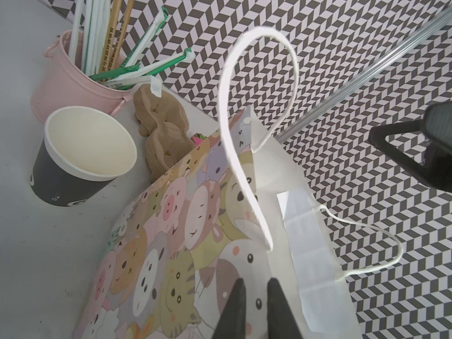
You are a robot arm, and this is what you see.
| left or right the lidless dark cup at <90, 143> | Left |
| the white cartoon-print paper bag at <176, 225> left or right of hand | Left |
